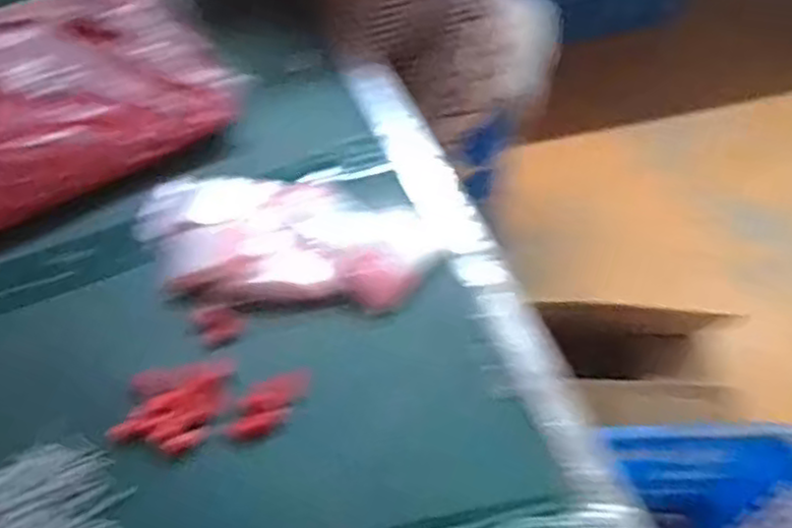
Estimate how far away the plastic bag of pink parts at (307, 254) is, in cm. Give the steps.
Edges: (135, 234), (441, 252)
Actual size ~ 27.1 cm
Apparent size = sqrt((441 - 135)**2 + (252 - 234)**2) = 307 px
Focal length ~ 760 px
Depth = focal length * actual size / apparent size = 760 * 27.1 / 307 = 67.1 cm
